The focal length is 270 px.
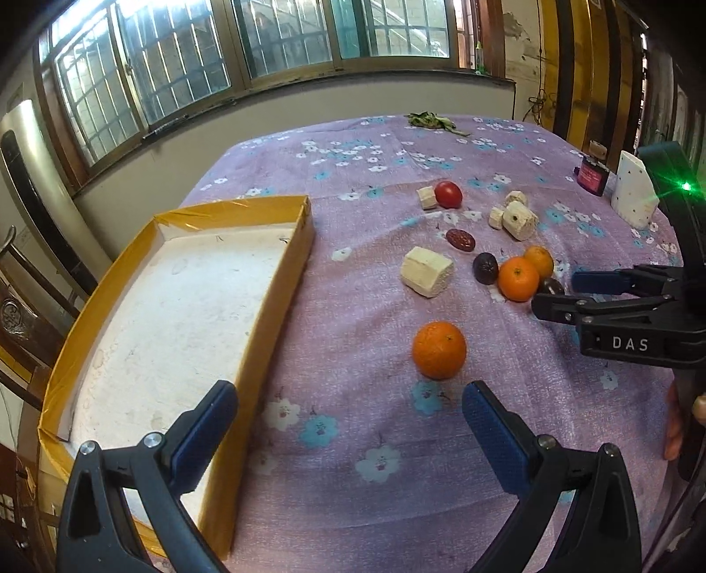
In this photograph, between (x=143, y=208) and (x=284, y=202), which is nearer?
(x=284, y=202)

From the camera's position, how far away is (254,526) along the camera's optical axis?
113 mm

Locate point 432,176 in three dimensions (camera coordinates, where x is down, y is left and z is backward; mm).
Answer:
(-166, -110, -314)

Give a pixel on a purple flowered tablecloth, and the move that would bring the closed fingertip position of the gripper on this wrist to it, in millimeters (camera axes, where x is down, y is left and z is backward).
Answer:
[353, 441], offset (46, -3, -14)

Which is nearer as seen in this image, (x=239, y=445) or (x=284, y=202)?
(x=239, y=445)

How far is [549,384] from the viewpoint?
142 millimetres

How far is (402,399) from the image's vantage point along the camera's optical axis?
15.8cm

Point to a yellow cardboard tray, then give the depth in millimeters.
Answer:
(283,282), 194 millimeters

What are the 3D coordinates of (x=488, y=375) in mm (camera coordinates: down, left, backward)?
(47, -91, -156)

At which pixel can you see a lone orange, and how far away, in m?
(438, 349), 0.146 m

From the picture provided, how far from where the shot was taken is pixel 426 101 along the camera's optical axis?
99.0 cm

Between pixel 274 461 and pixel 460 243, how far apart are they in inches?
8.78

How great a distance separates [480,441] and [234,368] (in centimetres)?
16.6

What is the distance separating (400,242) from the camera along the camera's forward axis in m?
0.24

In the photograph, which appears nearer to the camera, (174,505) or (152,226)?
(174,505)

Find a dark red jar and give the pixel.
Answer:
(591,174)

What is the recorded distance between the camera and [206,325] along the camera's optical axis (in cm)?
21.1

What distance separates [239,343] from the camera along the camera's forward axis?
0.20 metres

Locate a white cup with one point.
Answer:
[632, 194]

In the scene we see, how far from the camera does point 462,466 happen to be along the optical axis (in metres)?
0.12

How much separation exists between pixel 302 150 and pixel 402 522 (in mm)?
536

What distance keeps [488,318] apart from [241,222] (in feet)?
0.88
